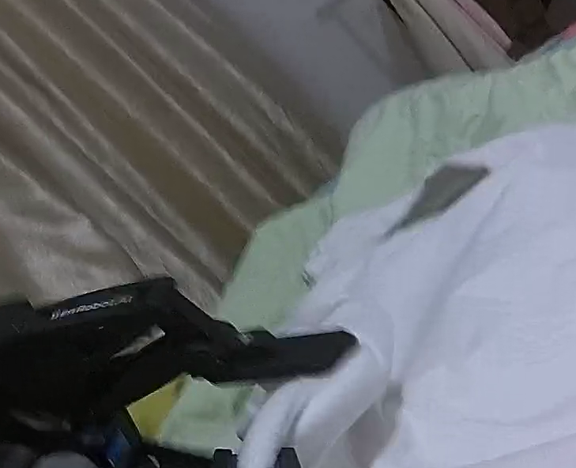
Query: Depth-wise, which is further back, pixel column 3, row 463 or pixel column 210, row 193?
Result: pixel column 210, row 193
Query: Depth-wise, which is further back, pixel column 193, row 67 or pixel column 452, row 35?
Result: pixel column 193, row 67
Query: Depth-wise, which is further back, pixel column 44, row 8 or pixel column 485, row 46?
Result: pixel column 44, row 8
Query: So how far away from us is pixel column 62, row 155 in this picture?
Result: 4ft
